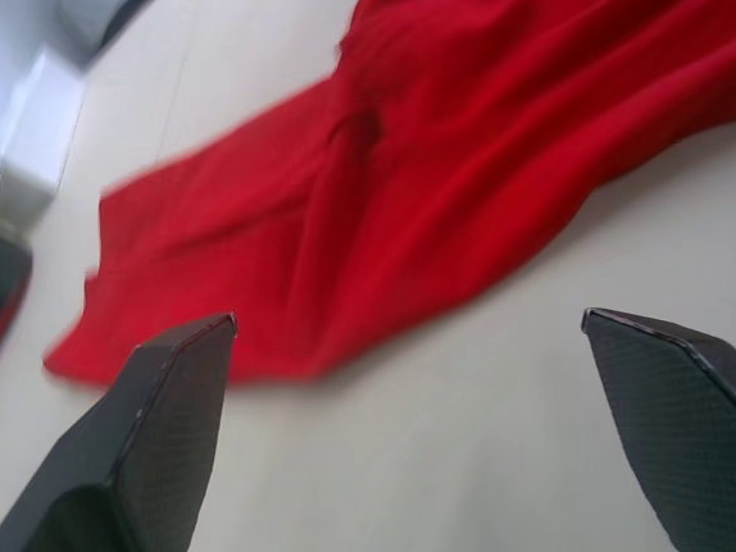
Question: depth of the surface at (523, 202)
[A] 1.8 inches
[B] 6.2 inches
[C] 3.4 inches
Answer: [B]

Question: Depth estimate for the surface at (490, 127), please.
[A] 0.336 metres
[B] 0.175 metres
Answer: [B]

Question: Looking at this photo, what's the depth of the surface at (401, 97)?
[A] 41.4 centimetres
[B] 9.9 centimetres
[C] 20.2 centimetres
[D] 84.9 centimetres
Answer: [C]

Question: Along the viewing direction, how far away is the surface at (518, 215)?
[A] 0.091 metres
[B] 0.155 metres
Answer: [B]

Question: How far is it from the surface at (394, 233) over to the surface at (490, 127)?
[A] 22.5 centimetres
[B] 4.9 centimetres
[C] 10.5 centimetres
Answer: [B]

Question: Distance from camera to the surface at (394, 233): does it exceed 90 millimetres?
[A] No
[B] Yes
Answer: [B]

